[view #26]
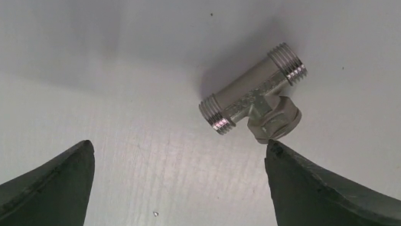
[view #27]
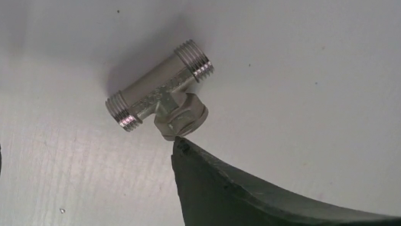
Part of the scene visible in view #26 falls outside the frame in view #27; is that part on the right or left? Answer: Left
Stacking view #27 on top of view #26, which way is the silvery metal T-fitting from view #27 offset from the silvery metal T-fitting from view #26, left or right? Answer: Left
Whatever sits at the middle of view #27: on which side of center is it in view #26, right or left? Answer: Right
